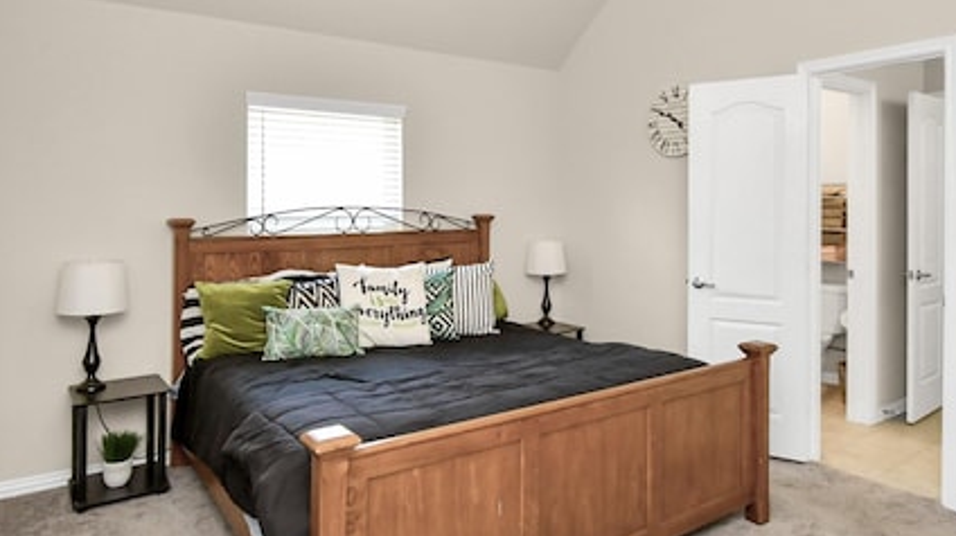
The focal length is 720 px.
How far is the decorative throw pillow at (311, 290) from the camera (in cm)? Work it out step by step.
Opposite edges: (289, 291), (338, 291)
Actual span ≈ 25.6 cm
Apparent span = 338 - 289 = 49 px
Distance from the camera = focal length × actual span / apparent span = 720 × 25.6 / 49 = 376.2 cm
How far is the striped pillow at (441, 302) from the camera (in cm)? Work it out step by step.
Opposite edges: (438, 265), (443, 340)
Actual span ≈ 41.2 cm
Apparent span = √((443 - 438)² + (340 - 265)²) = 75 px
Distance from the camera = focal length × actual span / apparent span = 720 × 41.2 / 75 = 395.5 cm
